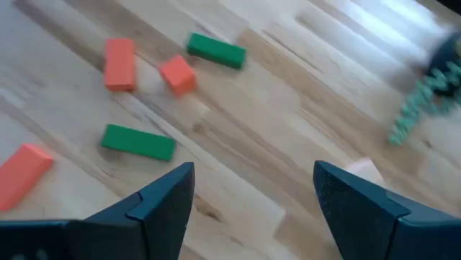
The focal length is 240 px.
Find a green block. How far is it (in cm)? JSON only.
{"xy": [140, 143], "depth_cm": 25.6}
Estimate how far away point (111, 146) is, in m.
0.25
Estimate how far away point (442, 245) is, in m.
0.05
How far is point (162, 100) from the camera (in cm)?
28.6
